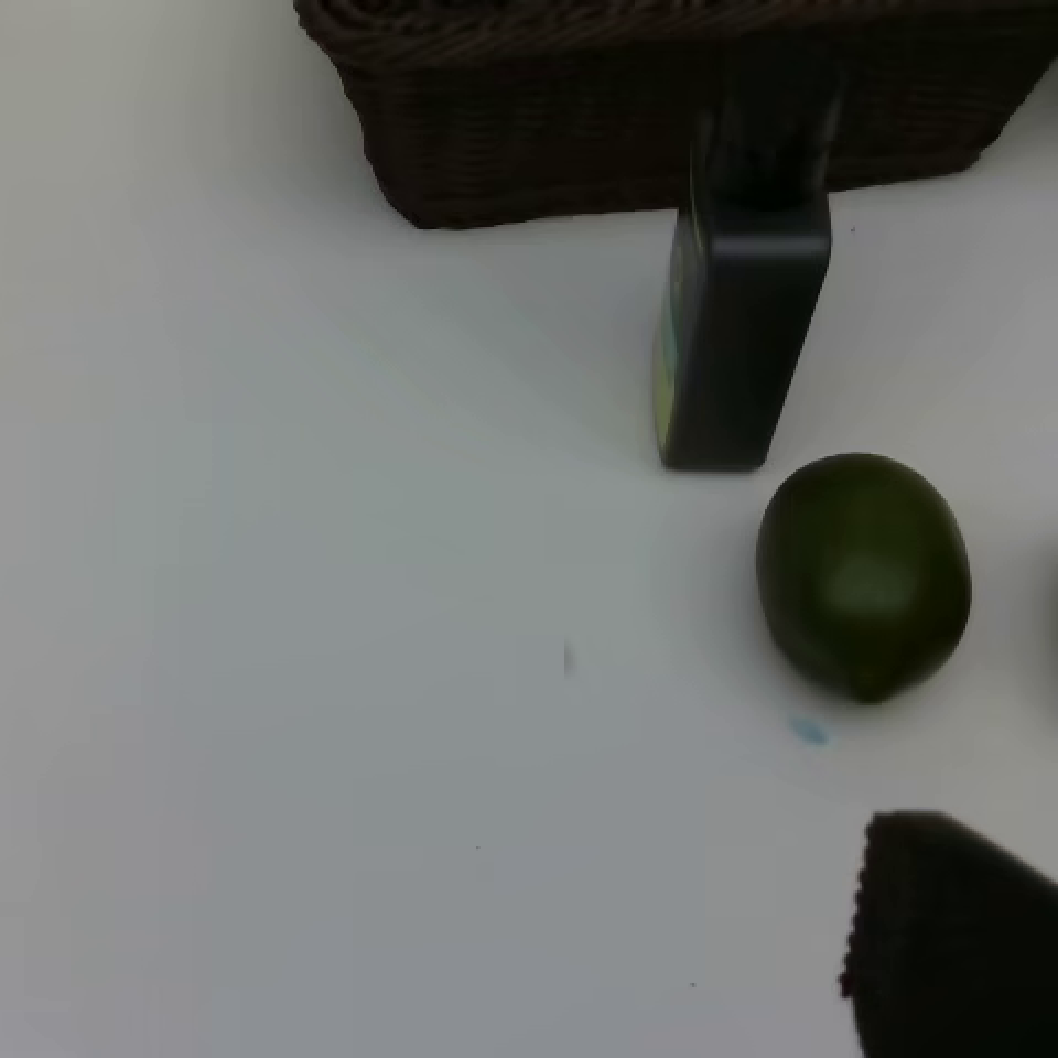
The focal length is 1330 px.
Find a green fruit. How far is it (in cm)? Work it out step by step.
Pixel: (860, 560)
Opposite edges: (824, 459), (901, 689)
Size in pixels = sqrt((901 - 824)**2 + (689 - 459)**2) = 243 px
Physical size ~ 7.2 cm
Distance from the camera = focal length * physical size / size in pixels = 1330 * 7.2 / 243 = 39.4 cm
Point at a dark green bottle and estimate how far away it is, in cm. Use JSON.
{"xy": [752, 252], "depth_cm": 36.8}
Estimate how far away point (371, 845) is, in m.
0.376
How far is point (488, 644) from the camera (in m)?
0.412
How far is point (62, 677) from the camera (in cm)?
41.1
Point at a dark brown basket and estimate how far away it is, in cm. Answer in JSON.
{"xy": [508, 111], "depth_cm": 46.1}
